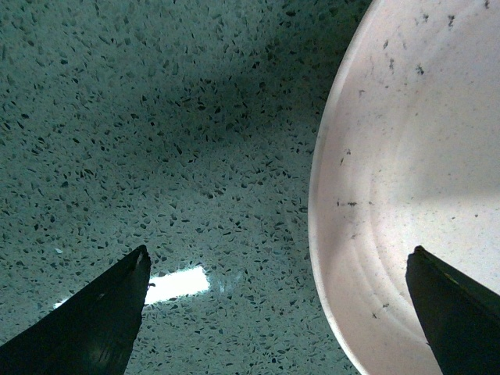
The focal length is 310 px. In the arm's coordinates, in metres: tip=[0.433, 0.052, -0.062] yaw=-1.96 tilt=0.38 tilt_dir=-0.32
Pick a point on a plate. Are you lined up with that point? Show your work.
Plate: pixel (405, 175)
Spot straight below the gripper: (272, 233)
Error right in the image ≈ 0.052 m
Error up in the image ≈ 0.027 m
Image right, in the arm's axes = (cos(yaw), sin(yaw)) = (cos(-1.96), sin(-1.96)) = (-0.379, -0.925)
Image up, in the arm's axes = (-sin(yaw), cos(yaw)) = (0.925, -0.379)
Move = error right × image right + error up × image up = 0.052 × (-0.379, -0.925) + 0.027 × (0.925, -0.379) = (0.005, -0.058) m
New position = tip + move = (0.433, 0.052) + (0.005, -0.058) = (0.438, -0.006) m
Distance to move = √(0.005² + (-0.058)²) = 0.058 m
Lined up (within 0.02 m)? 0.058 ≥ 0.02, so no
